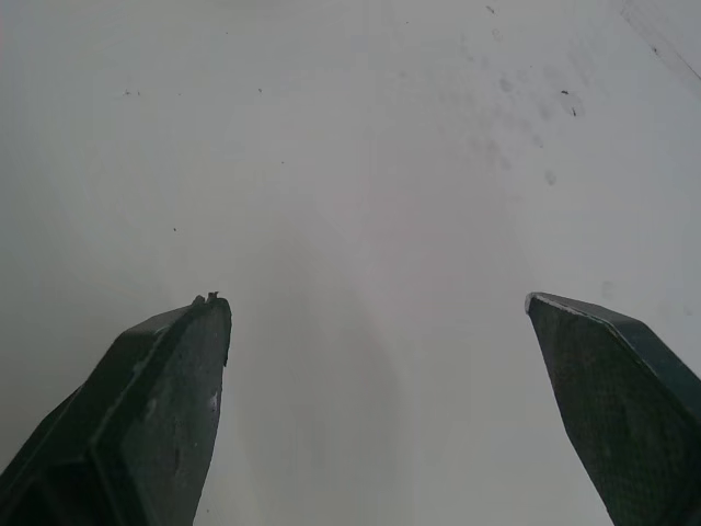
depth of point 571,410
8.3 centimeters.
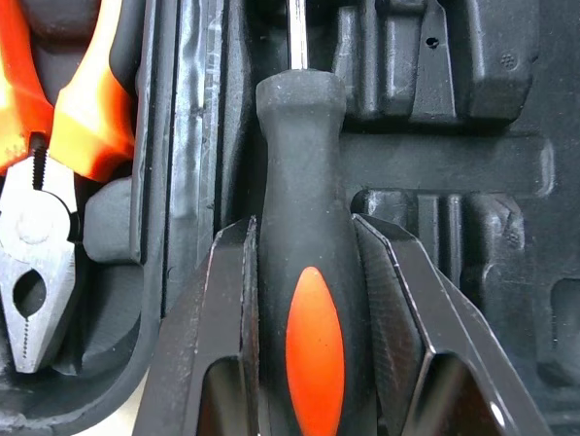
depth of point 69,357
10.9 centimeters.
